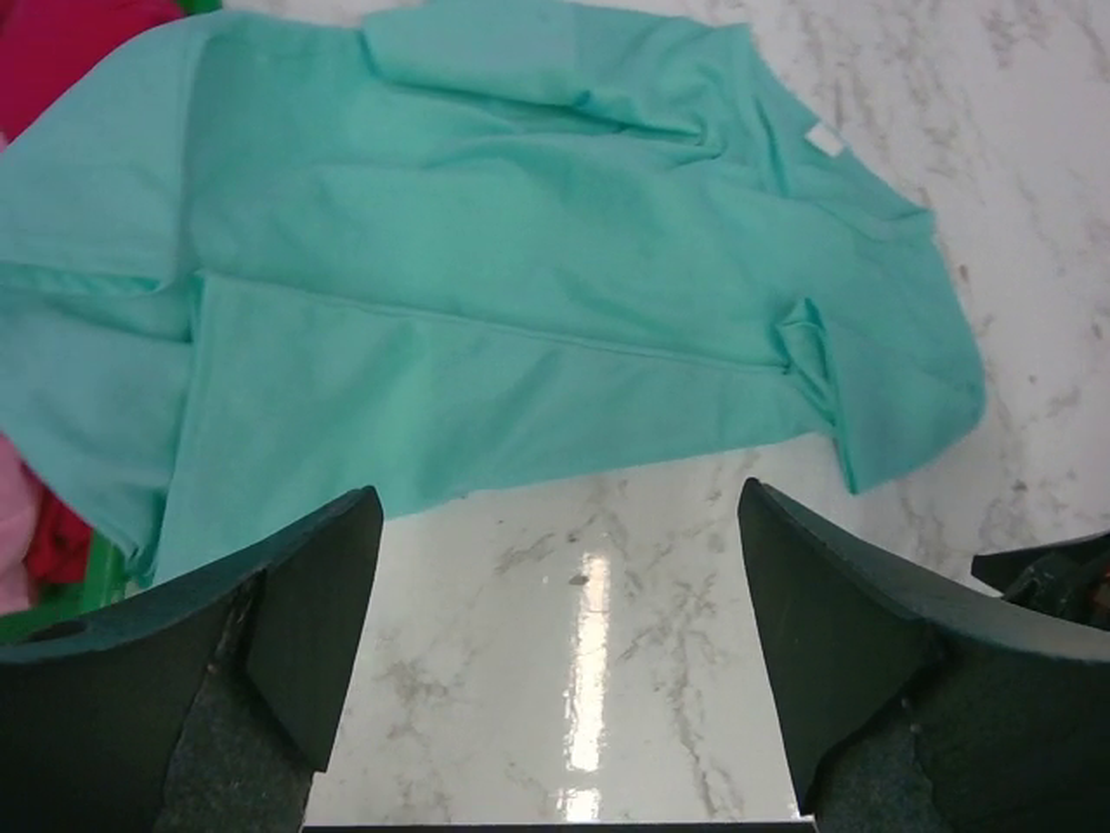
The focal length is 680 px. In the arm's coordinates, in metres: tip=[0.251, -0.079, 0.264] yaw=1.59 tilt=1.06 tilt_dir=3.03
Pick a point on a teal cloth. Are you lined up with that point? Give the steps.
Teal cloth: at (434, 252)
Going straight down, the gripper lands at: (458, 523)
Error right in the picture ~ -0.020 m
Error up in the picture ~ 0.163 m
Picture right, in the arm's axes = (cos(yaw), sin(yaw)) = (cos(1.59), sin(1.59)) = (-0.019, 1.000)
Picture up, in the arm's axes = (-sin(yaw), cos(yaw)) = (-1.000, -0.019)
Move = error right * picture right + error up * picture up = -0.020 * (-0.019, 1.000) + 0.163 * (-1.000, -0.019) = (-0.163, -0.023) m
New position = tip + move = (0.251, -0.079) + (-0.163, -0.023) = (0.088, -0.102) m
Distance to move = sqrt((-0.163)**2 + (-0.023)**2) = 0.165 m
Lined up (within 0.02 m)? 0.165 >= 0.02, so no
